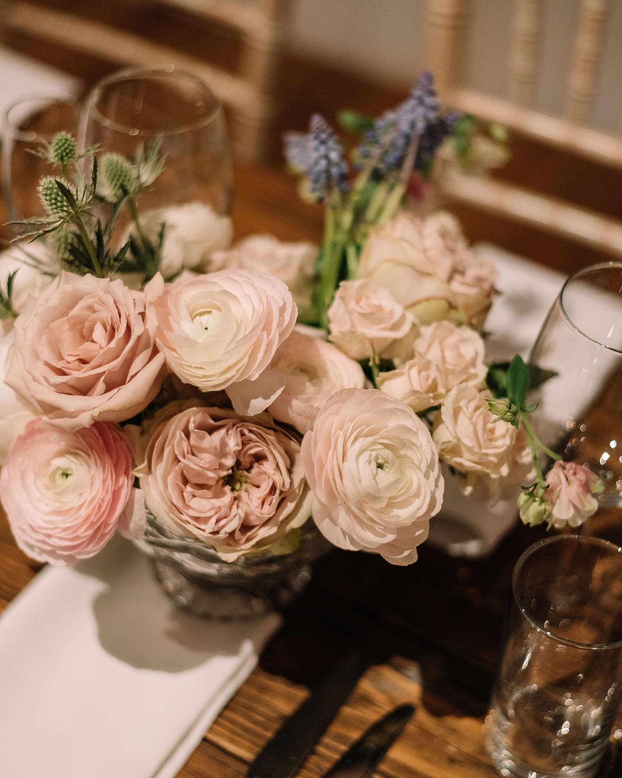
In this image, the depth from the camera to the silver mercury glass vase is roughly 60.7 cm.
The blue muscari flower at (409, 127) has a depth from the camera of 65.8 cm.
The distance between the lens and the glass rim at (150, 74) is 69.4 cm.
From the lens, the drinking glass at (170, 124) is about 72.5 cm away.
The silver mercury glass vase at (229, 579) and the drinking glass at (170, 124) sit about 28.3 cm from each other.
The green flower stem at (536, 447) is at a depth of 58.3 cm.
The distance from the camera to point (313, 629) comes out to 63.2 cm.
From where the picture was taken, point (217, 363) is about 51.3 cm away.
